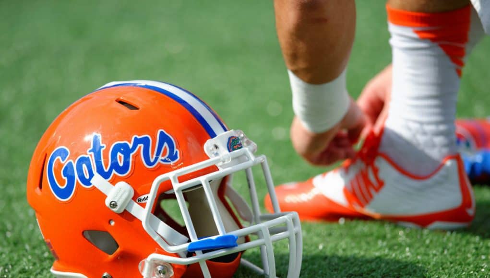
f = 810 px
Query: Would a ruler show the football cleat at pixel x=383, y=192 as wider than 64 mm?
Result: Yes
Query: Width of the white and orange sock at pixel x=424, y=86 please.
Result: That'd be about 92 mm.
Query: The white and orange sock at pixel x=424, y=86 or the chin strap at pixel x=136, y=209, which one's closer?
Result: I'd say the chin strap.
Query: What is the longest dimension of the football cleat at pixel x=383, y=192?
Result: I'd say 301 mm.
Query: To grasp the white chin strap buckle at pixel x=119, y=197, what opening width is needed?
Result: Probably around 24 mm.
